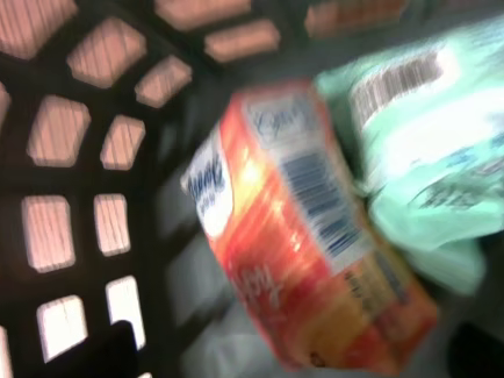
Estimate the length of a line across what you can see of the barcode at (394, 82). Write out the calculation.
True span ≈ 2.5 cm
Edge pixels: (353, 110), (436, 55)
Span in pixels = √((436 - 353)² + (110 - 55)²) = 100 px
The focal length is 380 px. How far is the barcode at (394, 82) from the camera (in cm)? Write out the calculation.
Depth = focal length · true span / span in pixels = 380 · 2.5 / 100 = 9.5 cm
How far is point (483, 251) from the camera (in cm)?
12.3
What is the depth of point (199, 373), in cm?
14.7
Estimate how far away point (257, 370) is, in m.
0.145
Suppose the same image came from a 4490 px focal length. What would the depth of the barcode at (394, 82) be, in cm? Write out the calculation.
Depth = focal length · true span / span in pixels = 4490 · 2.5 / 100 = 112.2 cm
